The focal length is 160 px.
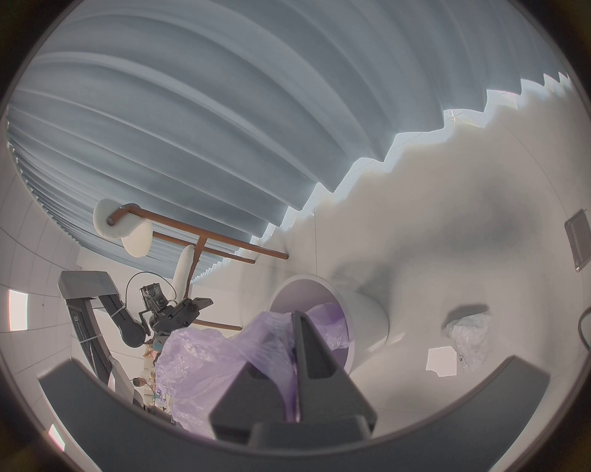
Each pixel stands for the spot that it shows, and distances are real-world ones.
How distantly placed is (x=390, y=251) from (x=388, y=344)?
24.4cm

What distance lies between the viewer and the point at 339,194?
0.618 meters

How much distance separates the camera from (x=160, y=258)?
167.6cm

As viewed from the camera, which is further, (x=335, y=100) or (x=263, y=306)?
(x=263, y=306)

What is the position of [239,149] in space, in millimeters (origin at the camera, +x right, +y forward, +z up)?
(-194, 505, 305)

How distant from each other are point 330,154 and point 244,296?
930 millimetres

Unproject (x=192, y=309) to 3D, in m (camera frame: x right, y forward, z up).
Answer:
(-0.232, 0.305, -0.167)

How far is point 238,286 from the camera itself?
1.090 m

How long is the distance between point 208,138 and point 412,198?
66.4 cm

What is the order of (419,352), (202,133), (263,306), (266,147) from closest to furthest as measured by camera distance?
(419,352) < (202,133) < (266,147) < (263,306)

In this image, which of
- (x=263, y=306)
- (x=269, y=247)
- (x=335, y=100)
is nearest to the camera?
(x=335, y=100)

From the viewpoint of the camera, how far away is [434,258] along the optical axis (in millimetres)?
301

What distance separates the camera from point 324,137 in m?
0.479

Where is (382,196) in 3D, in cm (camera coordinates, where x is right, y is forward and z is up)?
(28.1, 46.4, 12.7)

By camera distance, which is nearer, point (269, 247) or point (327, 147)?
point (327, 147)

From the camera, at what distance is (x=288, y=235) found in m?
0.804

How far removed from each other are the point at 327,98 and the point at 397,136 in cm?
31.1

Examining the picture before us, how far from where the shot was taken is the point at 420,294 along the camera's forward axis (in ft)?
0.999

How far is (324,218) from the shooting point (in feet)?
2.125

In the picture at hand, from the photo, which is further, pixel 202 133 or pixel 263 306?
pixel 263 306

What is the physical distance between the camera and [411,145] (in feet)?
1.359

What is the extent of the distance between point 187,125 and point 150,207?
0.608 m

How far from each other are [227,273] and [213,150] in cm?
110.6
